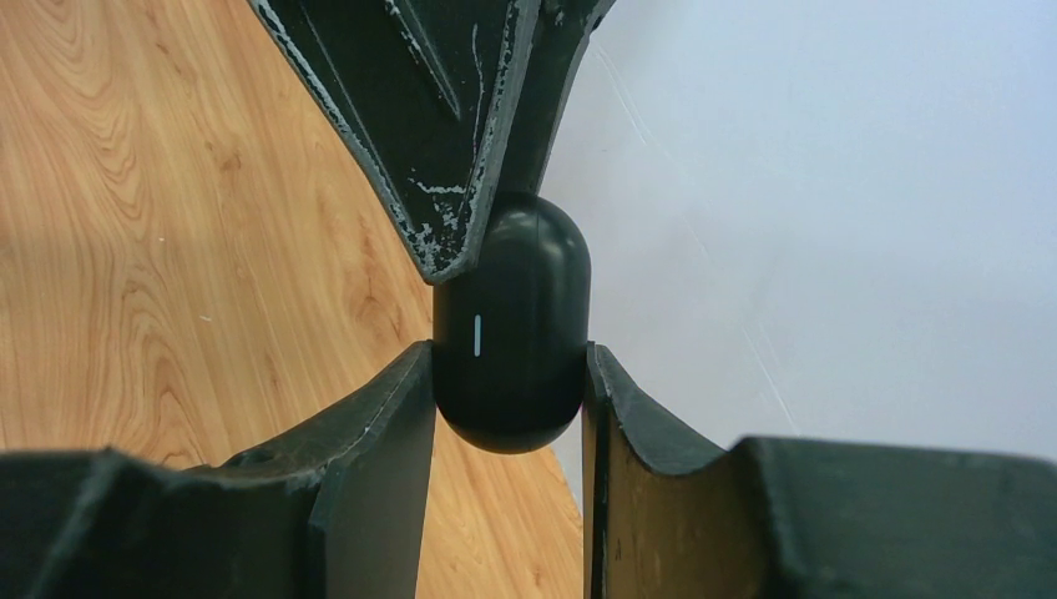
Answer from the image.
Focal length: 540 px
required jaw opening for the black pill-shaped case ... 37 mm
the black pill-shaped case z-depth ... 124 mm
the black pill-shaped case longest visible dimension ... 63 mm
